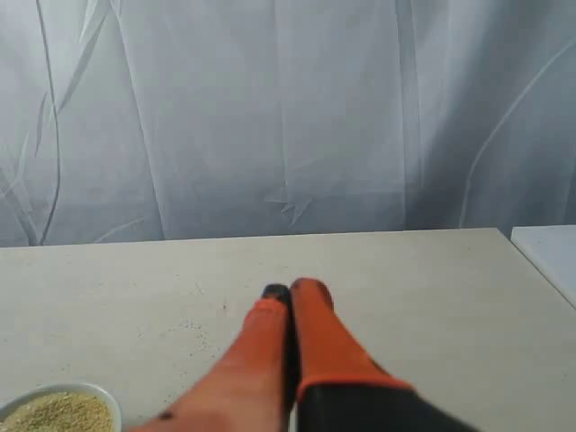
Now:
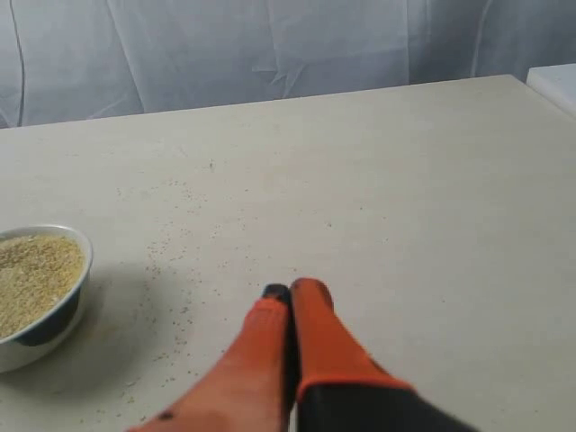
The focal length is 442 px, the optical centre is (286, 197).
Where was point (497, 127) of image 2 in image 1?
[483, 288]
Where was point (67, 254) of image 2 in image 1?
[97, 415]
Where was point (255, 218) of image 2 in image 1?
hidden
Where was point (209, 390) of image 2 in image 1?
on the gripper
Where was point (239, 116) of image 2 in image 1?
[252, 251]
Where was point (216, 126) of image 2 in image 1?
[230, 261]
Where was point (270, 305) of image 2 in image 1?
on the gripper
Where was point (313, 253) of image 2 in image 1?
hidden
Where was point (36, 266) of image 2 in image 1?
[68, 425]
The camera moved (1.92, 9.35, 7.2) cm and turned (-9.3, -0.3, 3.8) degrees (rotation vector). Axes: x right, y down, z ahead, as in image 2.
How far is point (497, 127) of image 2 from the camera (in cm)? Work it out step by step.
In image 1: (483, 288)
Lens distortion: small
With the camera's turn undone = (483, 288) rotated by (9.3, 0.3, -3.8) degrees = (485, 202)
Parallax in y = 202 - 127 = 75 px
Pixels from centre = 202 - 197 = 5 px
Depth = (focal length × move down - pixels from centre × move ahead) / parallax = (442 × 9.35 - 5 × 7.2) / 75 = (4132.7 - 36) / 75 = 4096.7 / 75 = 54.6 cm
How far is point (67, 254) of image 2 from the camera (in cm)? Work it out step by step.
In image 1: (97, 415)
Lens distortion: small
With the camera's turn undone = (97, 415) rotated by (9.3, 0.3, -3.8) degrees = (123, 342)
Parallax in y = 342 - 254 = 88 px
Pixels from centre = 342 - 197 = 145 px
Depth = (focal length × move down - pixels from centre × move ahead) / parallax = (442 × 9.35 - 145 × 7.2) / 88 = (4132.7 - 1044) / 88 = 3088.7 / 88 = 35.1 cm
